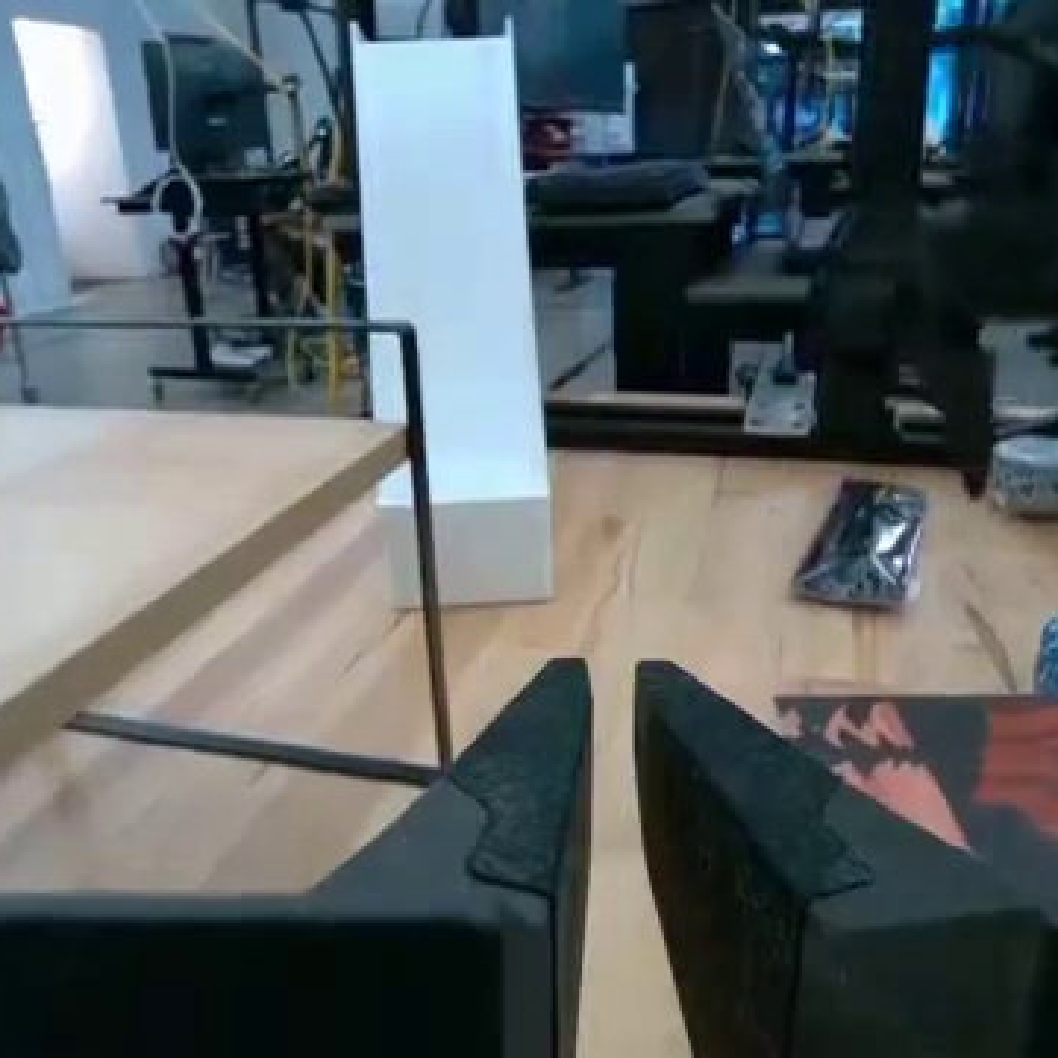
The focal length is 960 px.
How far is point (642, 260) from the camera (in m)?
1.032
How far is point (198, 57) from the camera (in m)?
3.458
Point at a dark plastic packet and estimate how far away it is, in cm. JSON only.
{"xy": [865, 548], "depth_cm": 55.0}
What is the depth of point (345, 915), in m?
0.034
